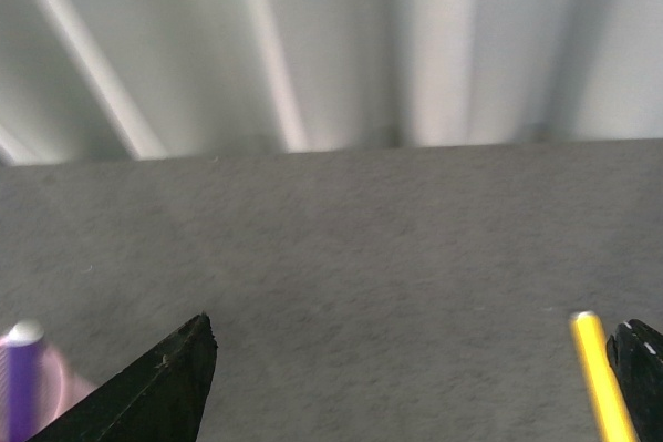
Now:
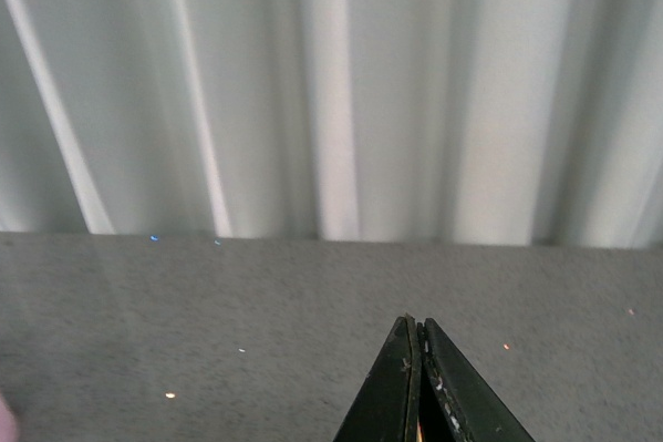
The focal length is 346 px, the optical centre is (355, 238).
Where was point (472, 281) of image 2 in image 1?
[618, 200]
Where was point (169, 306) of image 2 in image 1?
[262, 250]
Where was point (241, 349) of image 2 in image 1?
[362, 301]
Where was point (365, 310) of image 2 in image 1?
[495, 245]
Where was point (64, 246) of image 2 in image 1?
[116, 180]
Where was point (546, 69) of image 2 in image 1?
out of view
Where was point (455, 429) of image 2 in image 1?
on the gripper
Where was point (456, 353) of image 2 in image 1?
on the gripper
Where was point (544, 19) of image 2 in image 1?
out of view
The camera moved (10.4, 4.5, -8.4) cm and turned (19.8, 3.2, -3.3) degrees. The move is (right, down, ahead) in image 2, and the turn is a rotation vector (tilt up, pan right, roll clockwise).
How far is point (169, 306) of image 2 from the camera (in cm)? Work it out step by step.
Match in image 1: (262, 250)
Lens distortion: small
With the camera's turn undone = (262, 250) rotated by (-19.8, -3.2, 3.3) degrees = (229, 371)
Parallax in y = 371 - 306 = 65 px
Pixels from centre = 371 - 238 = 133 px
Depth = (focal length · move down - pixels from centre · move ahead) / parallax = (346 · 4.5 - 133 · (-8.4)) / 65 = (1557 - (-1117.2)) / 65 = 2674.2 / 65 = 41.1 cm
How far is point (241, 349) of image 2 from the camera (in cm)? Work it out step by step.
Match in image 1: (362, 301)
Lens distortion: small
With the camera's turn undone = (362, 301) rotated by (-19.8, -3.2, 3.3) degrees = (334, 439)
Parallax in x = 334 - 241 = 93 px
Pixels from centre = 334 - 355 = -21 px
Depth = (focal length · move right - pixels from centre · move ahead) / parallax = (346 · 10.4 - (-21) · (-8.4)) / 93 = (3598.4 - 176.4) / 93 = 3422 / 93 = 36.8 cm
